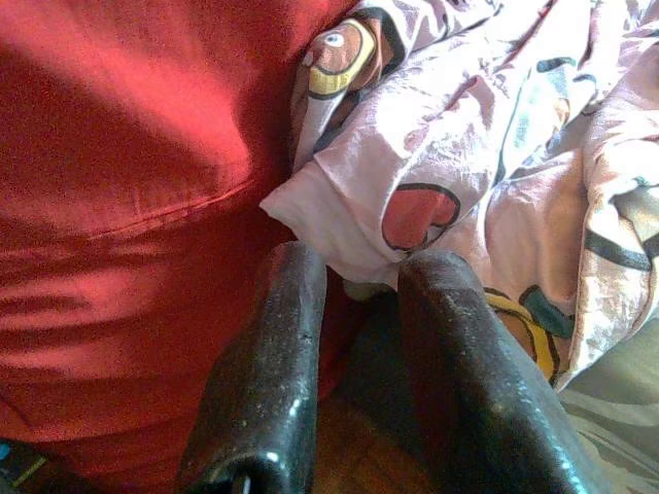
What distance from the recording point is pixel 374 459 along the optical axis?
1.951 feet

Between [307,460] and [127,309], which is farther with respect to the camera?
[127,309]

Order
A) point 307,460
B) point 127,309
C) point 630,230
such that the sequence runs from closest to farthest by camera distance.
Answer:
point 307,460 < point 630,230 < point 127,309

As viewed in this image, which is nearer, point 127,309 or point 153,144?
point 153,144

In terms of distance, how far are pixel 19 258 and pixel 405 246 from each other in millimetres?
238

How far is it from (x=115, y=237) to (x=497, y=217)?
0.805 ft

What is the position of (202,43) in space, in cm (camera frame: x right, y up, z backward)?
(-5.8, 9.2, -18.5)

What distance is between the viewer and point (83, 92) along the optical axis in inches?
5.95

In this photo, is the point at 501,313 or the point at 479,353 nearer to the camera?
the point at 479,353

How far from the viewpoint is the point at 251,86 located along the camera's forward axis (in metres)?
0.237

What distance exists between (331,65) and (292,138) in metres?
0.065

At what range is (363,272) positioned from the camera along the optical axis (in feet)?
1.129

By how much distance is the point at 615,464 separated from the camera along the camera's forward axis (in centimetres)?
31.1

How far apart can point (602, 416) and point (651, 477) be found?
57mm

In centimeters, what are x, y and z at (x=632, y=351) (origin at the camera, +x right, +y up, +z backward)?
(20.1, -7.0, -27.2)

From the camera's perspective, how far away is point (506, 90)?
297 mm

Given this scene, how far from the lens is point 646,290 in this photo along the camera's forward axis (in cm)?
23.2

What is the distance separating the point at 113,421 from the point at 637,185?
42.1 centimetres

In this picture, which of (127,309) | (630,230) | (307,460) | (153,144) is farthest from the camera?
(127,309)

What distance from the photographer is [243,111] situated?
0.243m

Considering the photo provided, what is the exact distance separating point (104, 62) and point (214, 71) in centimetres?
6.2

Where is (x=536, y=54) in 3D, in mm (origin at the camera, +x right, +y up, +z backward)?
(163, 153, -323)

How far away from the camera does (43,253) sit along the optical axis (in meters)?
0.205
